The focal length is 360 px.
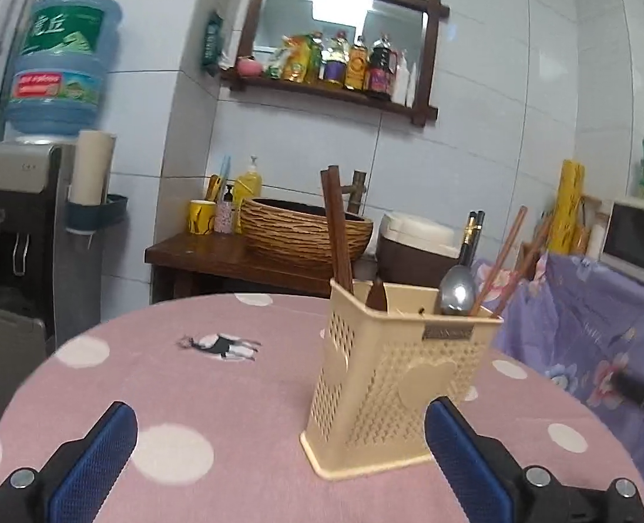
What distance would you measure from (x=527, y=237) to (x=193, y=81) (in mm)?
1366

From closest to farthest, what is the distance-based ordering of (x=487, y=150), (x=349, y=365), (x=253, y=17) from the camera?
1. (x=349, y=365)
2. (x=253, y=17)
3. (x=487, y=150)

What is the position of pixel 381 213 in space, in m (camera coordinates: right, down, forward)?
(0.218, -0.177, 1.312)

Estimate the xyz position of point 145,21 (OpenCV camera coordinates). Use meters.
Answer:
(-0.459, -0.692, 0.755)

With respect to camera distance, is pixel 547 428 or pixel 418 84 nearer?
pixel 547 428

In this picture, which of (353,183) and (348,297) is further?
(353,183)

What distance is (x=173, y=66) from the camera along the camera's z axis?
797 millimetres

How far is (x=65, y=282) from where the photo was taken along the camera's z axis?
717mm

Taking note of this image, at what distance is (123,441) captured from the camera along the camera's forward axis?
3.44 inches

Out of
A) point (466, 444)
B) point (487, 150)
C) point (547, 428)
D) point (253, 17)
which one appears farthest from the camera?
point (487, 150)

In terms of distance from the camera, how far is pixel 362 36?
45.53 inches

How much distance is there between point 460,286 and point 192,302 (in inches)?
16.73

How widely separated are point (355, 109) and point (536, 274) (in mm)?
866

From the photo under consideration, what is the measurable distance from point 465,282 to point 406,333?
4.48 inches

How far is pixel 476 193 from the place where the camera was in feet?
4.28

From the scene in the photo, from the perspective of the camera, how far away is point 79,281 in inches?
30.95

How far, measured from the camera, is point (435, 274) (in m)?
0.85

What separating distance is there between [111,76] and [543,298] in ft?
4.58

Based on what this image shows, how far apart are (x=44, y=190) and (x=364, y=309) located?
71.9cm

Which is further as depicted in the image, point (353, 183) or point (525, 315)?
point (353, 183)

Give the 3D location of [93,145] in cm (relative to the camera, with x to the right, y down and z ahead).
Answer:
(-47.4, -26.3, 63.0)

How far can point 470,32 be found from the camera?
115.3 cm

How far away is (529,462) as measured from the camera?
1.032 ft
